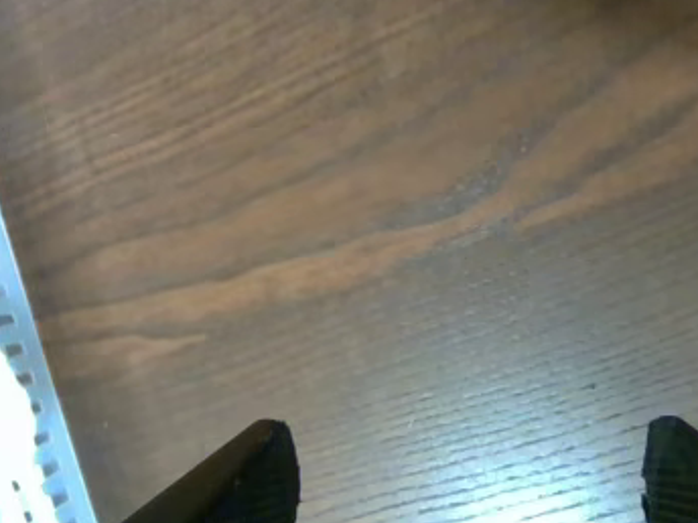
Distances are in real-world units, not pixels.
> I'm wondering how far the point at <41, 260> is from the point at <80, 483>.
10 centimeters
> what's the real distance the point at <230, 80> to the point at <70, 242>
11 centimeters
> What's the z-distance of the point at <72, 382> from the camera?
32 centimeters
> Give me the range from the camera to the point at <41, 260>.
33 centimeters
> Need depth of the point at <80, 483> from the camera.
32 centimeters
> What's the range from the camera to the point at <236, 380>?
29 centimeters
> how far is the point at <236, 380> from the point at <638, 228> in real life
17 centimeters
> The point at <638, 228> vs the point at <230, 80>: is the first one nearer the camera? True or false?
true
